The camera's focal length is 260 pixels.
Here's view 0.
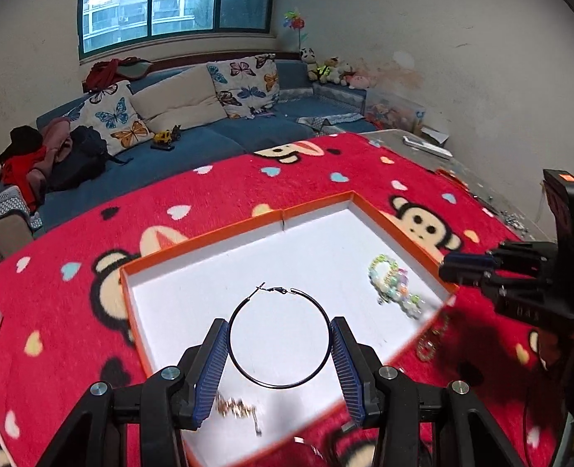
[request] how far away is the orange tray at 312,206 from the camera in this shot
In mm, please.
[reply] 354 mm
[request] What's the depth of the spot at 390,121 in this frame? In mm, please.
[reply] 1938 mm
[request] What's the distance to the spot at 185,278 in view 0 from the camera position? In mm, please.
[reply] 266 mm
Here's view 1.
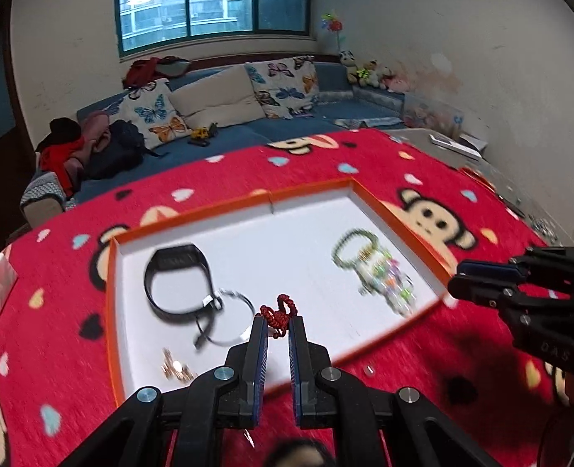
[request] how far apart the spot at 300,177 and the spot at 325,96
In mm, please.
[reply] 2259 mm
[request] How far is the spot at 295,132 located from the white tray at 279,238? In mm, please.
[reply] 1440 mm
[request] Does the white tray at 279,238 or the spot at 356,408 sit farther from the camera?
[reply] The white tray at 279,238
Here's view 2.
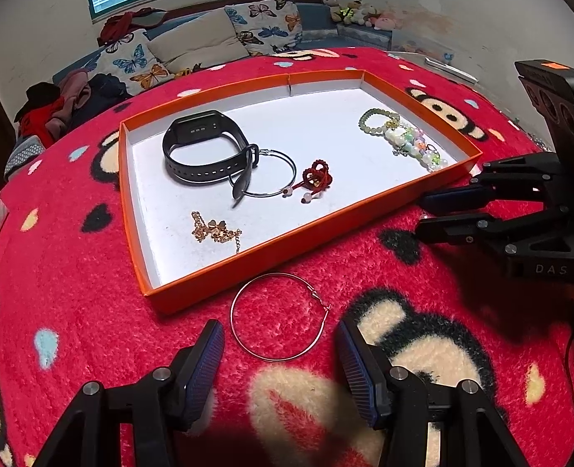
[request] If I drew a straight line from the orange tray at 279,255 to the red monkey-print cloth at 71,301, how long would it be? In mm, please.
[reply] 166 mm
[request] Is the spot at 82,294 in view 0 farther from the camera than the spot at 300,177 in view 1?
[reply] No
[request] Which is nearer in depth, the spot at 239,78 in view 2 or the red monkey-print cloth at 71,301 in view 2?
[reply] The red monkey-print cloth at 71,301 in view 2
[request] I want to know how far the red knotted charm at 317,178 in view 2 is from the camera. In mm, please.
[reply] 197 mm
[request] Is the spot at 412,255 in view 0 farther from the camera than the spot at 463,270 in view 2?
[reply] Yes
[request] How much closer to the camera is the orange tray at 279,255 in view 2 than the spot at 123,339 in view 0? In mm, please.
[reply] 56 mm
